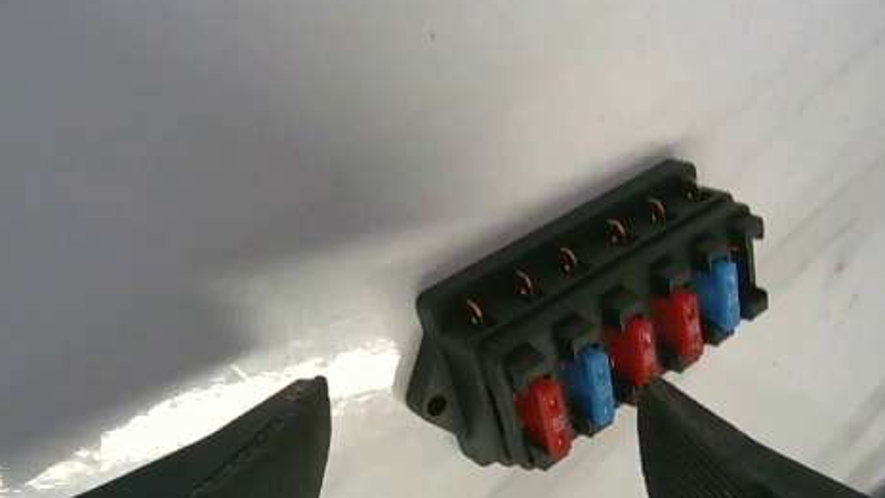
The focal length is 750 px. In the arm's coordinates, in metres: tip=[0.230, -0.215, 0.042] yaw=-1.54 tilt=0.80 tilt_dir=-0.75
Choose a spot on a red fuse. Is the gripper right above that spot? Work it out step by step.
Red fuse: at (544, 407)
Going straight down, the gripper lands at: (372, 335)
Error right in the image ≈ 0.023 m
Error up in the image ≈ -0.011 m
Image right, in the arm's axes = (cos(yaw), sin(yaw)) = (cos(-1.54), sin(-1.54)) = (0.031, -1.000)
Image up, in the arm's axes = (-sin(yaw), cos(yaw)) = (1.000, 0.031)
Move = error right × image right + error up × image up = 0.023 × (0.031, -1.000) + (-0.011) × (1.000, 0.031) = (-0.010, -0.023) m
New position = tip + move = (0.230, -0.215) + (-0.010, -0.023) = (0.220, -0.238) m
Length of the move = √((-0.010)² + (-0.023)²) = 0.025 m
Lined up (within 0.02 m)? 0.025 ≥ 0.02, so no
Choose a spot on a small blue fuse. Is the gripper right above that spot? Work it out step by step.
Small blue fuse: at (590, 388)
Going straight down, the gripper lands at: (372, 335)
Error right in the image ≈ 0.037 m
Error up in the image ≈ -0.010 m
Image right, in the arm's axes = (cos(yaw), sin(yaw)) = (cos(-1.54), sin(-1.54)) = (0.031, -1.000)
Image up, in the arm's axes = (-sin(yaw), cos(yaw)) = (1.000, 0.031)
Move = error right × image right + error up × image up = 0.037 × (0.031, -1.000) + (-0.010) × (1.000, 0.031) = (-0.009, -0.037) m
New position = tip + move = (0.230, -0.215) + (-0.009, -0.037) = (0.221, -0.252) m
Length of the move = √((-0.009)² + (-0.037)²) = 0.038 m
Lined up (within 0.02 m)? 0.038 ≥ 0.02, so no
